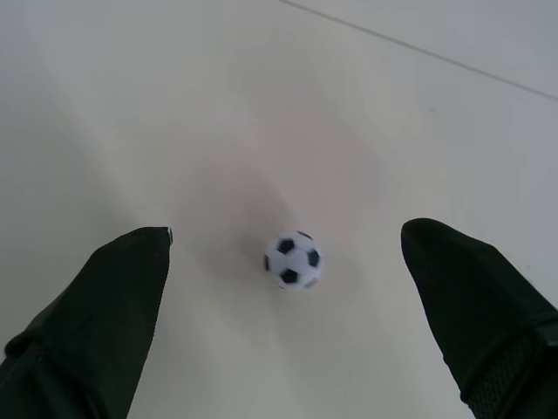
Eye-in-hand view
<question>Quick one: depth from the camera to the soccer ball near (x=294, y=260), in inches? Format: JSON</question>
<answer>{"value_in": 4.8}</answer>
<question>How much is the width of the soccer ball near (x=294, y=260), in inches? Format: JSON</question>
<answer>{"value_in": 0.8}</answer>
